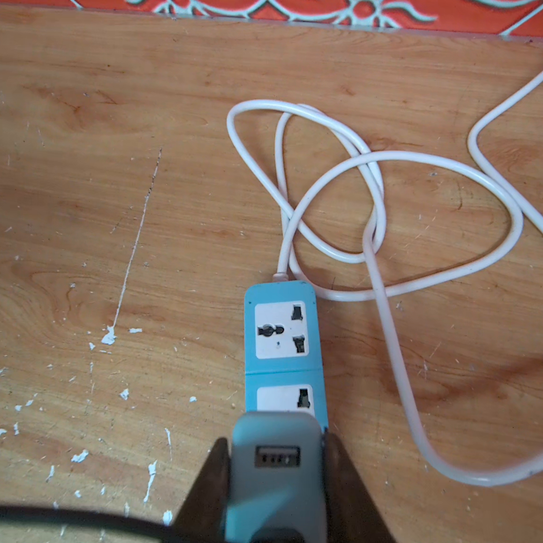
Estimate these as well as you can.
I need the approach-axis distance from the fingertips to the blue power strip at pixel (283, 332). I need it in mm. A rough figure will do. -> Roughly 104 millimeters.
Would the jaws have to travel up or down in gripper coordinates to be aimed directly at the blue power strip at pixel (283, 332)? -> The gripper should go down.
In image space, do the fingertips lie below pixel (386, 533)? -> No.
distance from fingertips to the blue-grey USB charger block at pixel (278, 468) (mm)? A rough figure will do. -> Around 14 millimeters, I'd say.
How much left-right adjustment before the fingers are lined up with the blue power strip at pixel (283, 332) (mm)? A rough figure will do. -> Roughly 2 millimeters to the right.
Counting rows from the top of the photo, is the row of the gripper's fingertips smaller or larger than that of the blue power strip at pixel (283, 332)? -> The row number is larger for the gripper's fingertips.
